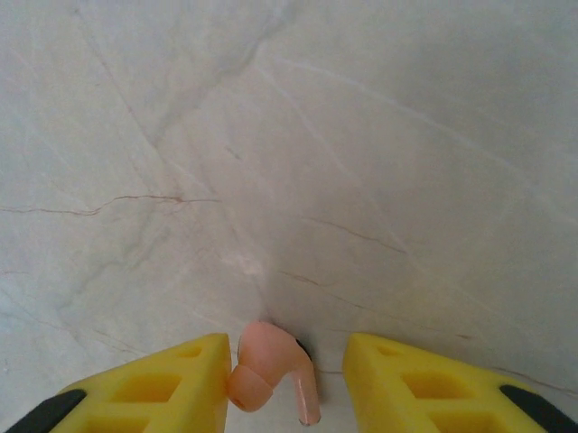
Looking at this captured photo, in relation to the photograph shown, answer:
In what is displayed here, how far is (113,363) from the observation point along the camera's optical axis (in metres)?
0.138

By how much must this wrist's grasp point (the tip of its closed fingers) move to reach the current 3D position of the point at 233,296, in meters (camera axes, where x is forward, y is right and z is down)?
(0.010, -0.016, -0.012)

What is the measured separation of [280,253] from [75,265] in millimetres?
85

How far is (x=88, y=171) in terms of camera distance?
0.113 metres

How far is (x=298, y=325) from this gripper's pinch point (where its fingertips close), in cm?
0.7

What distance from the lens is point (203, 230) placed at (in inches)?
3.96

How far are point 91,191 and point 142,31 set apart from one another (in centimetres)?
5.3

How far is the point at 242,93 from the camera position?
0.275 ft

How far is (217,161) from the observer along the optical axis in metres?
0.092

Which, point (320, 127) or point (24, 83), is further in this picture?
point (24, 83)

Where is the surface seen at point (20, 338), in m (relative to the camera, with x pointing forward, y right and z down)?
(0.164, -0.123, 0.056)

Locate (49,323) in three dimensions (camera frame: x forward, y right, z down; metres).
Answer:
(0.150, -0.100, 0.045)

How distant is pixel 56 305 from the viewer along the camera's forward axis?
14.3cm

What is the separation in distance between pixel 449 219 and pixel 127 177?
0.089 m

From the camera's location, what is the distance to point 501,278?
0.072 meters

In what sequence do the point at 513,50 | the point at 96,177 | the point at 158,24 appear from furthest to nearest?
the point at 96,177 > the point at 158,24 > the point at 513,50

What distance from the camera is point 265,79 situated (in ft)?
0.265

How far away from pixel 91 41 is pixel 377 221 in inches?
3.58

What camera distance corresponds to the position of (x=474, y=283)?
0.075 m

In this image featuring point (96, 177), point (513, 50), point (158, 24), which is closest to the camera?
point (513, 50)

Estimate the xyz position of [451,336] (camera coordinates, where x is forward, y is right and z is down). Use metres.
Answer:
(0.080, 0.038, 0.027)

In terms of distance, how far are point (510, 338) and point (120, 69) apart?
116mm

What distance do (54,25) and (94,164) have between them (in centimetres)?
4.0

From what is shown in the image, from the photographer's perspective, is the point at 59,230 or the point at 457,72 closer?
the point at 457,72

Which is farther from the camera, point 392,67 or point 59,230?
point 59,230

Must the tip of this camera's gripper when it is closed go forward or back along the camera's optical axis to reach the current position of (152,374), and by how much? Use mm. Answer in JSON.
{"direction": "back", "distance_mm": 23}

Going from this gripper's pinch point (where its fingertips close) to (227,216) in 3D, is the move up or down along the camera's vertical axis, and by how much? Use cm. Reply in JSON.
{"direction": "up", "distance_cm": 3.6}
